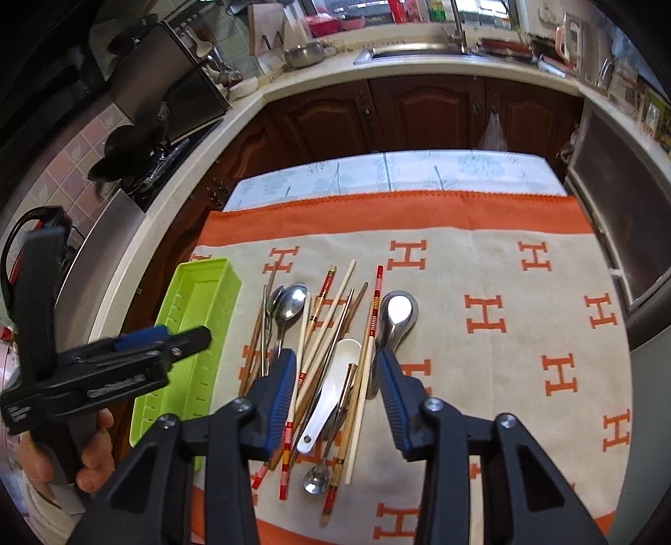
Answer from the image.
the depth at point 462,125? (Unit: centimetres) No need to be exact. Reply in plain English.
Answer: The distance from the camera to point 462,125 is 64 centimetres.
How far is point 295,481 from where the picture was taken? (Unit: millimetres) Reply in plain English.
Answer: The camera sees point 295,481 at a depth of 208 millimetres.
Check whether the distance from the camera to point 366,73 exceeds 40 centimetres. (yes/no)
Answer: Yes.
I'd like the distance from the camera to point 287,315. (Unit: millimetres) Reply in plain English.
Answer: Seen from the camera, point 287,315 lies at a depth of 304 millimetres.
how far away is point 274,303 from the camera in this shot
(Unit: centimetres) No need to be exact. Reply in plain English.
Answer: The z-distance from the camera to point 274,303 is 32 centimetres.
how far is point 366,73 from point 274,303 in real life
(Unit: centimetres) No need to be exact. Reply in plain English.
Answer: Point 274,303 and point 366,73 are 72 centimetres apart.
